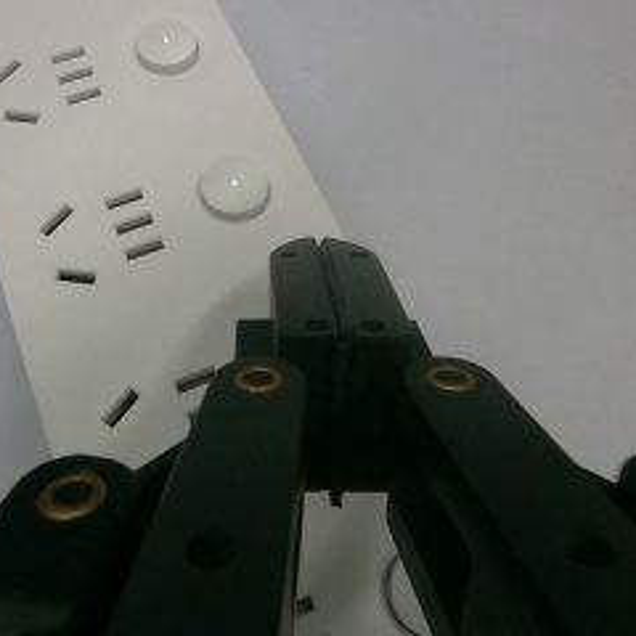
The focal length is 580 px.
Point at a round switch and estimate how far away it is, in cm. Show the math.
Location: (168, 46)
Opposite edges: (136, 46), (197, 46)
Size in the image = 197 - 136 = 61 px
Actual size ≈ 1.4 cm
Distance = focal length × actual size / size in the image = 580 × 1.4 / 61 = 13.3 cm
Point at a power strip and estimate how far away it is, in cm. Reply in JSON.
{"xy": [144, 178], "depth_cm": 12.5}
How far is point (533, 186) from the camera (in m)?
0.16
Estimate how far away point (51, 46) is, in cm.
13.6
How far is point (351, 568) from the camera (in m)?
0.10
